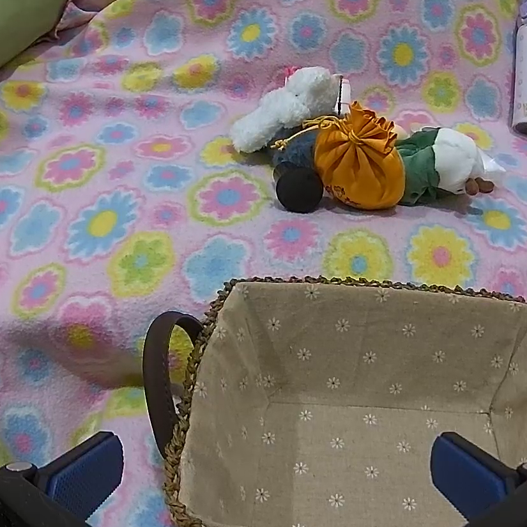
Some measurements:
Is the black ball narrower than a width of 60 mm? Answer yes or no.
yes
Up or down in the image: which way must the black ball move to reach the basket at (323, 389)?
down
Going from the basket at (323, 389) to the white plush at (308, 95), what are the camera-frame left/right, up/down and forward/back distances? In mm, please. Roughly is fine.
left 6 mm, up 249 mm, forward 44 mm
